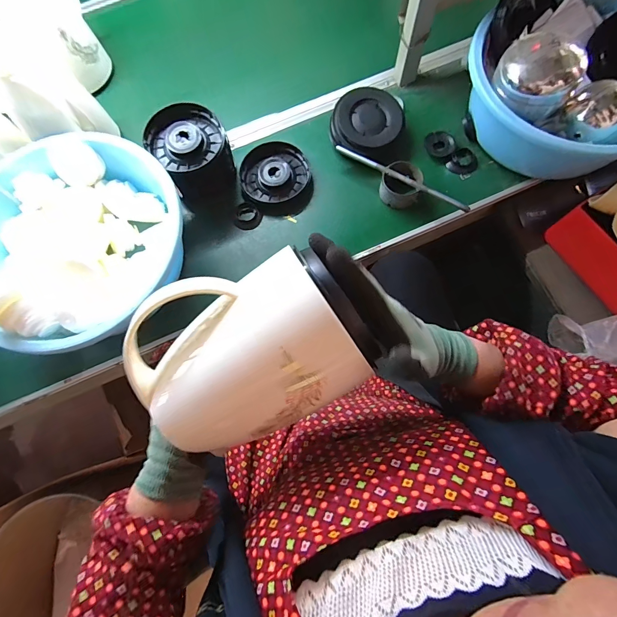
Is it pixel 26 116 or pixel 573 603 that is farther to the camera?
pixel 26 116

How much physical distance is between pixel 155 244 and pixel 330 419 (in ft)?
1.484

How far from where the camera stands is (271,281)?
0.939 feet

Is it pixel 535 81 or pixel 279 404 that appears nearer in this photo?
pixel 279 404

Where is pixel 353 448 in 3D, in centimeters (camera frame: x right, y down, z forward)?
(4.4, 13.9, 33.5)

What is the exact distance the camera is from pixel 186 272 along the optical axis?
67.6 cm

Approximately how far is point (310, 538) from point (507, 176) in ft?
2.476

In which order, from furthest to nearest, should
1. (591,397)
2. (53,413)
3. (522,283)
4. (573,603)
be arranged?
1. (53,413)
2. (522,283)
3. (591,397)
4. (573,603)

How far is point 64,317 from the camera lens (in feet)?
1.655

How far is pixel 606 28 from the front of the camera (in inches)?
27.62

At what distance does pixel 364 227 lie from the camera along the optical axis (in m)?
0.699

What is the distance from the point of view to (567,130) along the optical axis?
0.620 metres

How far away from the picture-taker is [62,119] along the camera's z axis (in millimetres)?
597

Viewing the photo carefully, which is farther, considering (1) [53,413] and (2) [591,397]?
(1) [53,413]

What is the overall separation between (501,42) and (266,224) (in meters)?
0.554

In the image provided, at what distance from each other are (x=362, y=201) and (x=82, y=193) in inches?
20.74

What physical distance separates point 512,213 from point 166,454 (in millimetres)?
842

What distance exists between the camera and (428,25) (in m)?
0.650

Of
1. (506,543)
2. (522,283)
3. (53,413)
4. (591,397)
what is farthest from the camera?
(53,413)

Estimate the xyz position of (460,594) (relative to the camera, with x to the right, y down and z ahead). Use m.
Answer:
(0.093, 0.176, 0.207)

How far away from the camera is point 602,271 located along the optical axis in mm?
689

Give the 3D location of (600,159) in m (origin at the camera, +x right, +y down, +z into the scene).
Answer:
(0.483, -0.247, 0.558)

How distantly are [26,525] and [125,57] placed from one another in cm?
133.0
